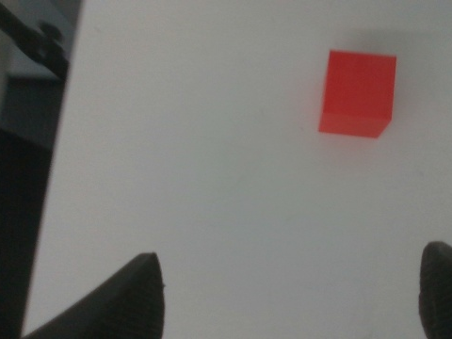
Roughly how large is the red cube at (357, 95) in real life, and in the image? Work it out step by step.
Actual span: about 6.4 cm
Edges: (353, 135), (363, 53)
Apparent span = sqrt((363 - 353)^2 + (135 - 53)^2) = 83 px
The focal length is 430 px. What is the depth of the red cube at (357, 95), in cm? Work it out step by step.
Distance from the camera = focal length * actual span / apparent span = 430 * 6.4 / 83 = 33.2 cm
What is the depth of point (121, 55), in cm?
37.6
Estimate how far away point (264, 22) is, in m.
0.38
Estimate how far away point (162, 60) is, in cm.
37.3
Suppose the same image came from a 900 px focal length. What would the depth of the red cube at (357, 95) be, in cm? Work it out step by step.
Distance from the camera = focal length * actual span / apparent span = 900 * 6.4 / 83 = 69.4 cm
